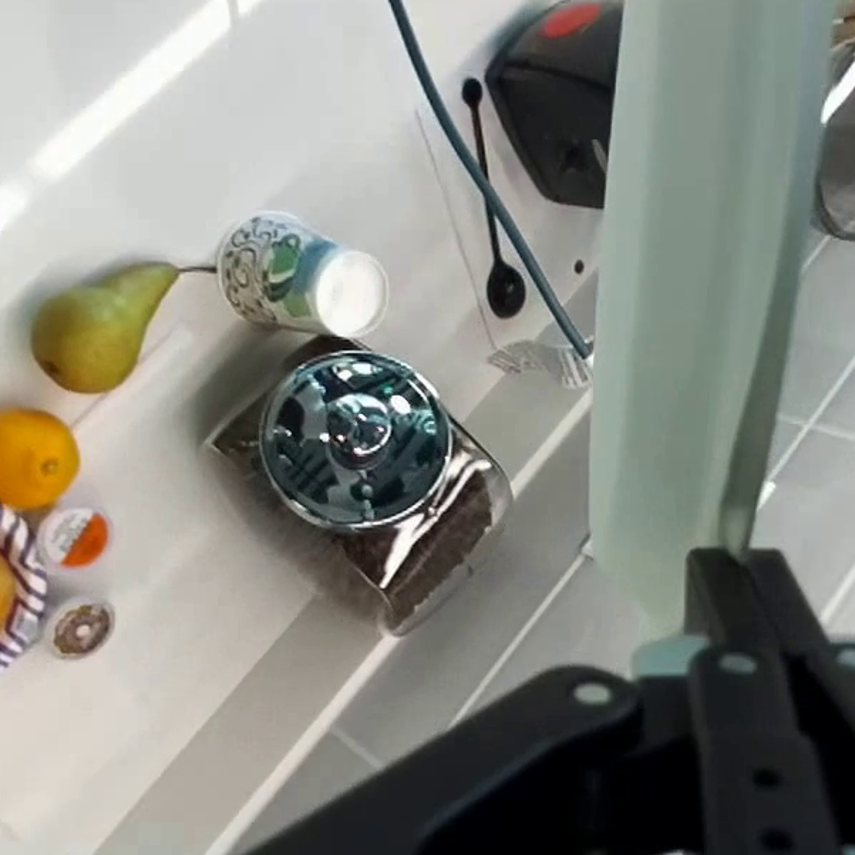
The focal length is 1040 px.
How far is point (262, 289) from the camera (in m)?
0.742
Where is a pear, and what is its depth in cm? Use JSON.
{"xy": [90, 336], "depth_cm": 66.6}
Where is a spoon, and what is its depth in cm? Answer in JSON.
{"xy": [504, 286], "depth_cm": 95.6}
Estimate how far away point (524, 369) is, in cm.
99.1
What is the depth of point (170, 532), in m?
0.795
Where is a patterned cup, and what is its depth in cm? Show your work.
Position in the image: (275, 272)
Opposite edges: (219, 243), (377, 322)
Size in pixels = √((377 - 219)² + (322 - 243)²) = 177 px
True size ≈ 13.5 cm
Distance = focal length × true size / size in pixels = 1040 × 13.5 / 177 = 79.3 cm
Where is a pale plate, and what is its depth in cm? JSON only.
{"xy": [703, 292], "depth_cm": 16.1}
